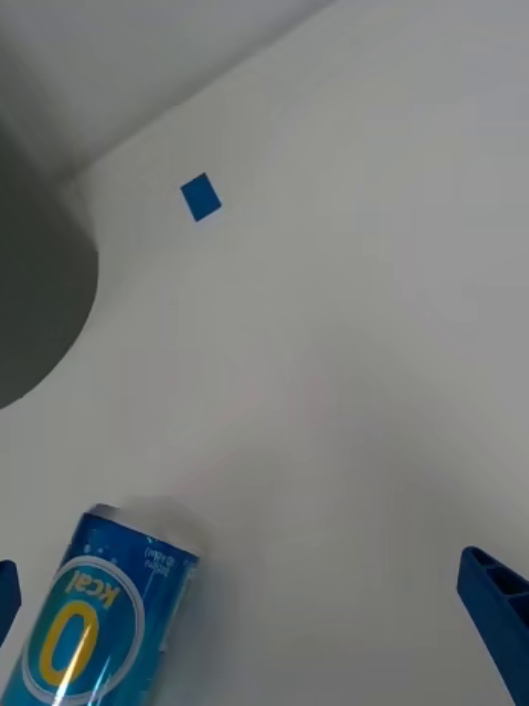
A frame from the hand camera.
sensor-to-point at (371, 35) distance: 15.8 inches
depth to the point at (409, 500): 9.4 inches
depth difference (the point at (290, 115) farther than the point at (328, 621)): 6.5 inches
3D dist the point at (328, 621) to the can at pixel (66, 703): 4.0 inches
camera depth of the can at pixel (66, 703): 7.7 inches
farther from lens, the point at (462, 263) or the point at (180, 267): the point at (180, 267)
